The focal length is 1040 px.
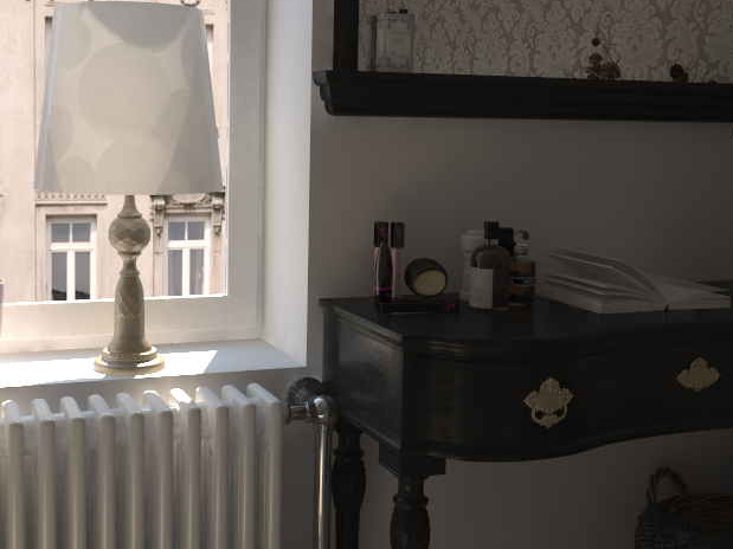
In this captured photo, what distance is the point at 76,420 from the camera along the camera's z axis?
1636 millimetres

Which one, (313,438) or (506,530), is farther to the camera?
(506,530)

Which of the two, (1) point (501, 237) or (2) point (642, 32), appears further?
(2) point (642, 32)

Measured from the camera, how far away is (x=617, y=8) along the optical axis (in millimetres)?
2124

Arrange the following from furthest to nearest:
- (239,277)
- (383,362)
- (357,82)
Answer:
(239,277), (357,82), (383,362)

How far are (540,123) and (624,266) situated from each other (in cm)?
37

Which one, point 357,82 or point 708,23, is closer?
point 357,82

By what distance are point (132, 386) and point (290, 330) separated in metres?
0.35

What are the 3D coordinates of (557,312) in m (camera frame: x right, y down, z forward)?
(0.33, 0.07, 1.87)

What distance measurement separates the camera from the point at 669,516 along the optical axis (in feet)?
7.01

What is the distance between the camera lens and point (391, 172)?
6.49 ft

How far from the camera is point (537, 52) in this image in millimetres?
2063

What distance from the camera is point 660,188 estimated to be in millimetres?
2233

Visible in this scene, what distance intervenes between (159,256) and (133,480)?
1.76 feet

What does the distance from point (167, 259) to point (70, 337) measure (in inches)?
9.7

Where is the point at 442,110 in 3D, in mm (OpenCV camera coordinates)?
(142, -309, 1969)

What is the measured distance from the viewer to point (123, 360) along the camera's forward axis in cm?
186

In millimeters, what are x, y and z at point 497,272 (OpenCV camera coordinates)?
(229, -4, 1860)

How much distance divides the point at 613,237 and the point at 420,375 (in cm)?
73

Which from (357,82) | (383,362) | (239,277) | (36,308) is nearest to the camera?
(383,362)

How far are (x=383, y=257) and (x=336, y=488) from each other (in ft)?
1.45

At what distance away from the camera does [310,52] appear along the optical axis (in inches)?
74.1

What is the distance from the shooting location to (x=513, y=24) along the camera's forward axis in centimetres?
203
